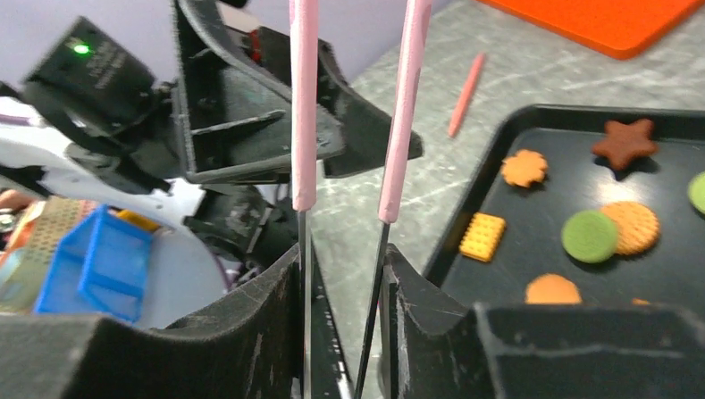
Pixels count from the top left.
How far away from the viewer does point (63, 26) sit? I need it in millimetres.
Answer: Somewhere near 557 mm.
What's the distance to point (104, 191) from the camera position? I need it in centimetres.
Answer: About 45.2 cm from the camera.
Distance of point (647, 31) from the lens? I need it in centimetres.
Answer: Estimated at 41.0 cm.
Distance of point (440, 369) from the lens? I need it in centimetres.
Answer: The camera is 4.8 cm from point (440, 369).
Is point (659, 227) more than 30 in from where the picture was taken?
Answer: No.
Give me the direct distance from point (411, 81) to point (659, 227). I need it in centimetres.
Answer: Somewhere around 31.9 cm.
